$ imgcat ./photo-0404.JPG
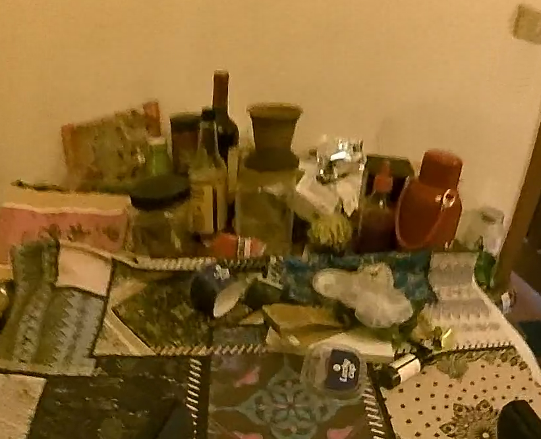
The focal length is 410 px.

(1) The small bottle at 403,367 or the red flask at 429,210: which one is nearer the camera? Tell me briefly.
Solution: Going with the small bottle.
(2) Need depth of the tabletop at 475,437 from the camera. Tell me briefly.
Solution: Somewhere near 0.347 meters.
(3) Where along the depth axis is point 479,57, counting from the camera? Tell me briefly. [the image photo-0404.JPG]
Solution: Roughly 0.774 meters from the viewpoint.
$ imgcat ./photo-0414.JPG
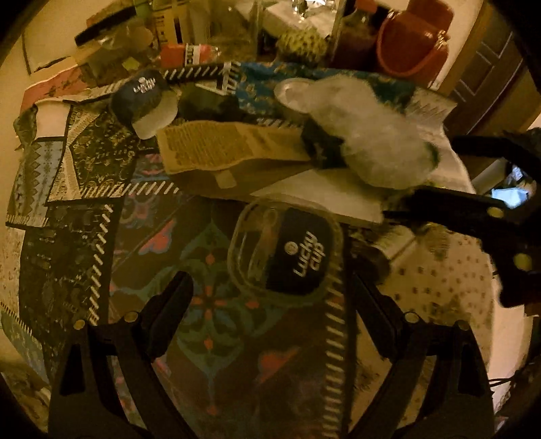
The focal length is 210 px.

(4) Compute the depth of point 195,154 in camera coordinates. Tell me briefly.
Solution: Maybe 0.107 meters.
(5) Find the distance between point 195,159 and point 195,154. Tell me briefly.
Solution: ~0.004 meters
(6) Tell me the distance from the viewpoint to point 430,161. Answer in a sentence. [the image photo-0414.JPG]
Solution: It's roughly 0.098 meters from the lens.
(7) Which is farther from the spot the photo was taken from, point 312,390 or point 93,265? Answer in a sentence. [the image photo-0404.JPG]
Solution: Point 93,265 is the farther one.
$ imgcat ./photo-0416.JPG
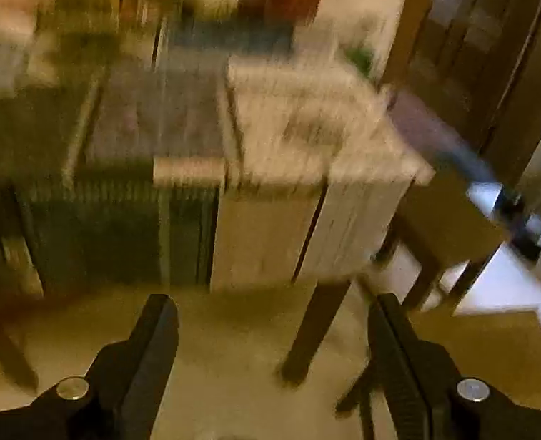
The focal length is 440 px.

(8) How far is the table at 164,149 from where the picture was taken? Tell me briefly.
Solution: Close to 0.527 meters.
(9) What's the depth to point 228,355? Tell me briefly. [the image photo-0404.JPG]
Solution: Maybe 0.469 meters.
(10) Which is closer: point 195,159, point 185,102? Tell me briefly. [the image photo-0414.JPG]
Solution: Closer: point 195,159
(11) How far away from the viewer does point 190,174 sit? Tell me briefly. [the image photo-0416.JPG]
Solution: Looks like 0.504 meters.
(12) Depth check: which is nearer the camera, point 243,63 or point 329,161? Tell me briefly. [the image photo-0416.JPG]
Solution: Going with point 329,161.
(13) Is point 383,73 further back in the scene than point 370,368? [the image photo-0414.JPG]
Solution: yes
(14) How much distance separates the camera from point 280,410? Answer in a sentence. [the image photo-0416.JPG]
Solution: It's 1.019 meters away.
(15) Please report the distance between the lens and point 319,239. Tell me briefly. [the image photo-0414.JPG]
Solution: About 0.144 meters.
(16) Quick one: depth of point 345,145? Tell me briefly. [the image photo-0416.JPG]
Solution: Close to 0.594 meters.
